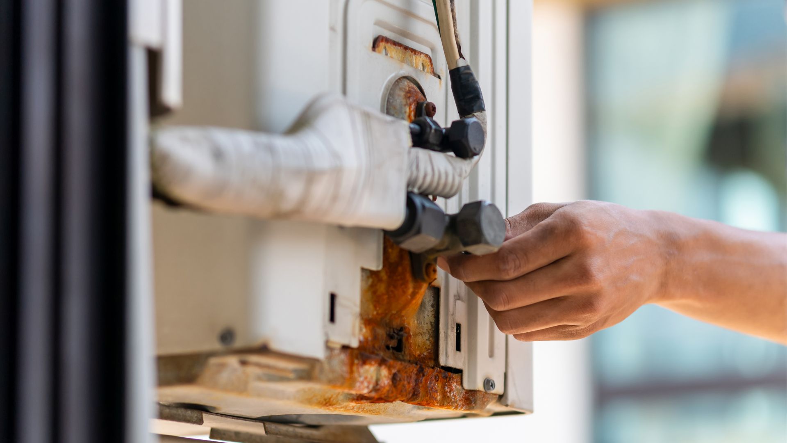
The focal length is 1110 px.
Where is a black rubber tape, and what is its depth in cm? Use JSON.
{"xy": [466, 90], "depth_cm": 67.6}
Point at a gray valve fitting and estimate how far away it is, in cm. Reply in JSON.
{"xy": [450, 229], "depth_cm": 63.0}
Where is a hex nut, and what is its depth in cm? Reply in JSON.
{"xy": [420, 224], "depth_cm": 60.5}
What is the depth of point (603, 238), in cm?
72.4
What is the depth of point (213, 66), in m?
0.558
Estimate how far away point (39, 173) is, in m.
0.490
